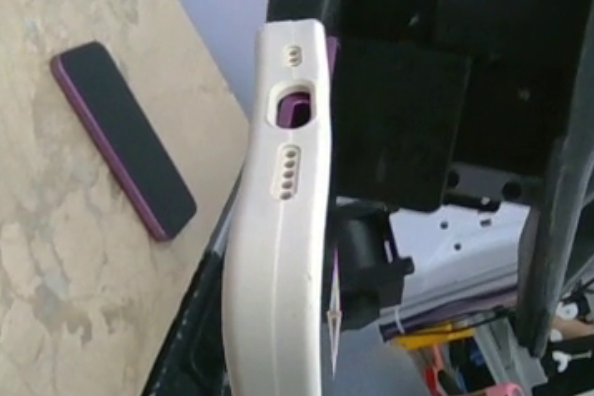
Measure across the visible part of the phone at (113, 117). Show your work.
Real span ~ 14.6 cm
Edges: (72, 48), (180, 230)
Span in the image = sqrt((180 - 72)**2 + (230 - 48)**2) = 212 px
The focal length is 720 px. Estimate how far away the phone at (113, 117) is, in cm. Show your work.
Distance from the camera = focal length * real span / span in the image = 720 * 14.6 / 212 = 49.6 cm
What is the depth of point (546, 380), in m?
1.552
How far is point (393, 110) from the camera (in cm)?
20.6
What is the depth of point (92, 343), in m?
0.430
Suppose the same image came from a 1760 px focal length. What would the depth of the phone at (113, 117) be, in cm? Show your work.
Distance from the camera = focal length * real span / span in the image = 1760 * 14.6 / 212 = 121.2 cm
